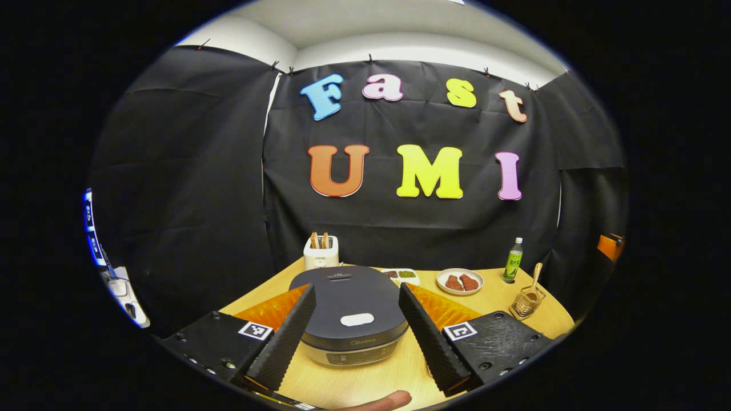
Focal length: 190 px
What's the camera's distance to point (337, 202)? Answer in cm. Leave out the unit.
92.6
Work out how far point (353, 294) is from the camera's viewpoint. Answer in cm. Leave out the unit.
28.9
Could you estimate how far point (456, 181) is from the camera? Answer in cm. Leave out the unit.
86.9
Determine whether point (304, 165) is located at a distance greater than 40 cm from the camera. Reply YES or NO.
YES.
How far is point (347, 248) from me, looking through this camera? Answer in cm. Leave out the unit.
93.5
